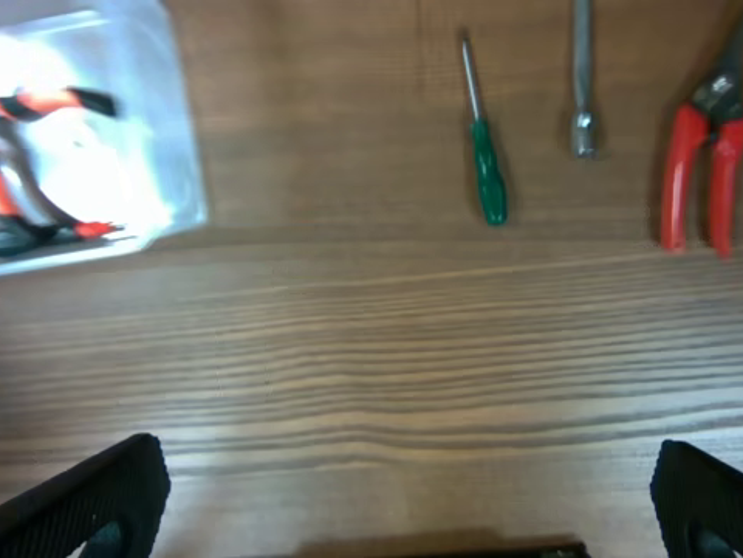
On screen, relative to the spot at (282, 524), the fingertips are higher.
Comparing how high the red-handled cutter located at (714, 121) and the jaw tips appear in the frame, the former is higher.
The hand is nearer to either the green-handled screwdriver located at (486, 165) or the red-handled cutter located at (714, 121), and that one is the green-handled screwdriver.
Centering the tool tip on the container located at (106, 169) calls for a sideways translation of 0.229m left.
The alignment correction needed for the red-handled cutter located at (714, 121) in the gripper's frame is 0.206m right and 0.027m up.
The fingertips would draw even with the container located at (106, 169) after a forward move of 0.299m.
